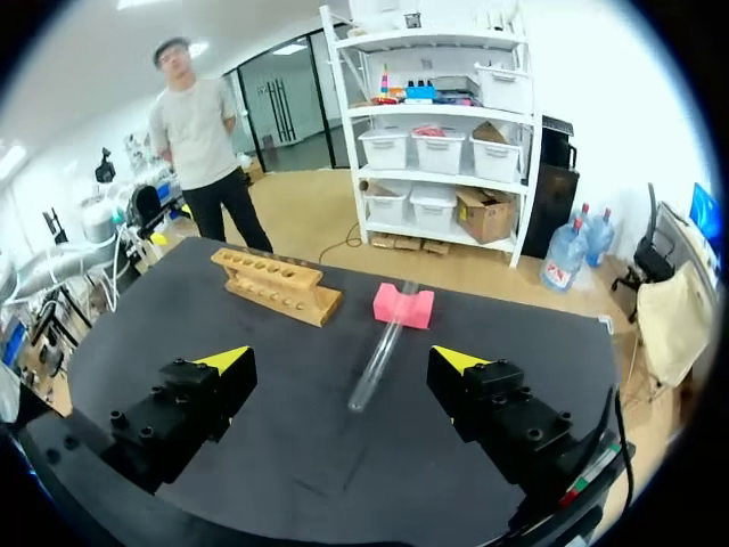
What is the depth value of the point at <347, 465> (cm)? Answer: 19.5 cm.
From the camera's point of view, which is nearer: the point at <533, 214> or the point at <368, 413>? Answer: The point at <368, 413>.
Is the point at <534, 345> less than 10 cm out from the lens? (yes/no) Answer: No.
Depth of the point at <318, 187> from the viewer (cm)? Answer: 301.4 cm.
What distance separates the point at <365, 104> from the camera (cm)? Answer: 125.8 cm.
